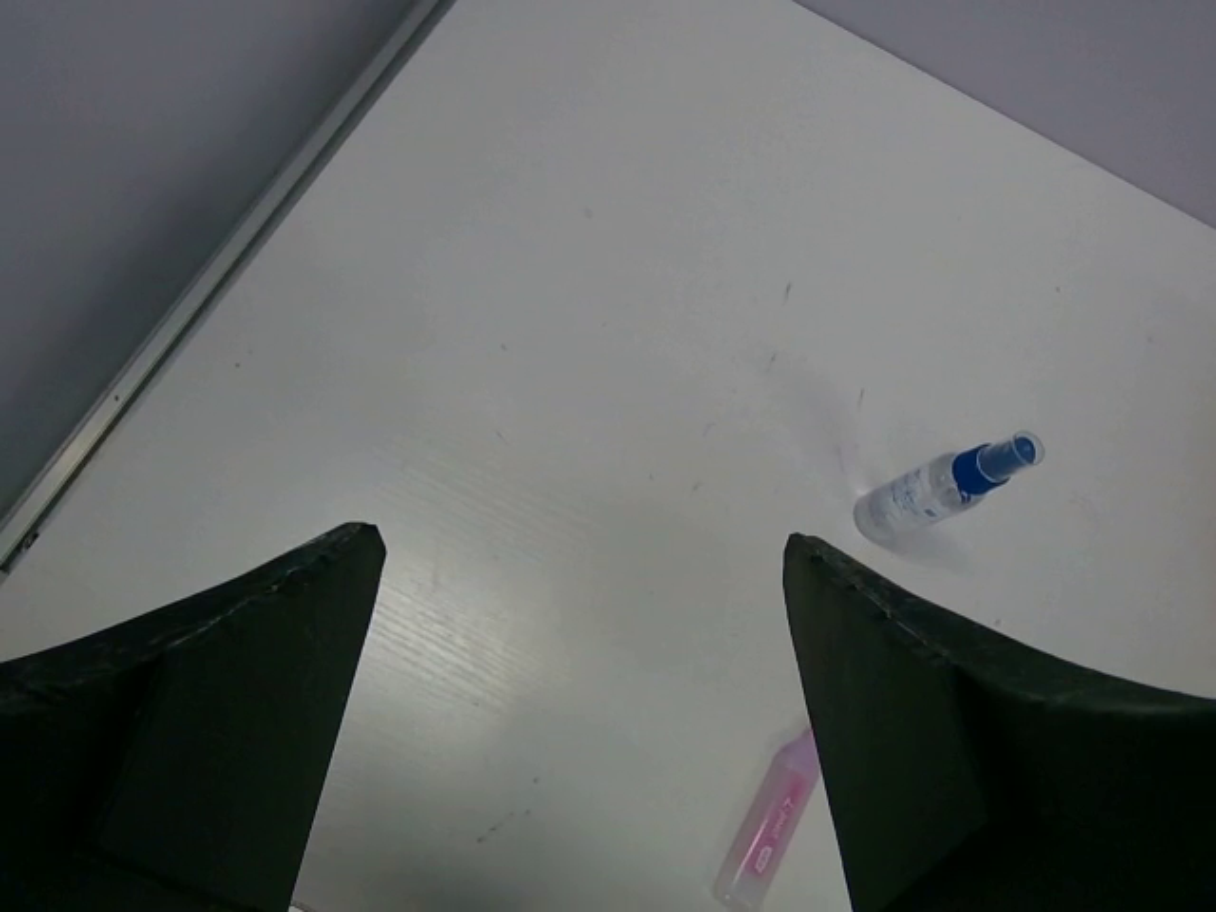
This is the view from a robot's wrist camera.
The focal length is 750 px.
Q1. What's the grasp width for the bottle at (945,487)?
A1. The width across the bottle at (945,487) works out to 3.1cm.

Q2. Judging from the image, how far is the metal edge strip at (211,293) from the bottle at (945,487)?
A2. Measured in 3D, the distance from the metal edge strip at (211,293) to the bottle at (945,487) is 41.5cm.

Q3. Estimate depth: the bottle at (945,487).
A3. The camera's distance to the bottle at (945,487) comes out to 37.7cm.

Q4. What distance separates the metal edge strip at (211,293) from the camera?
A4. Seen from the camera, the metal edge strip at (211,293) lies at a depth of 42.4cm.

